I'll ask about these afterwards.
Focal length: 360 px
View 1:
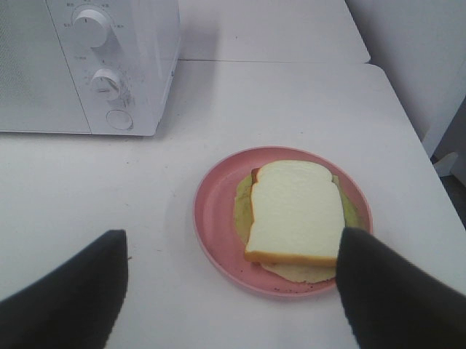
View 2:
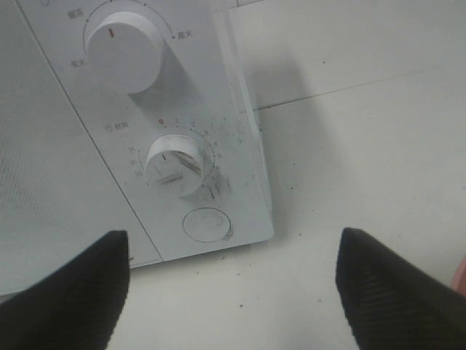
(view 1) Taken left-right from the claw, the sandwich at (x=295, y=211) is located 7.4 centimeters right.
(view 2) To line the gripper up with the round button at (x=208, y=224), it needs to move 1.6 centimeters left.
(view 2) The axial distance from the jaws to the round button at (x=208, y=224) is 13.6 centimeters.
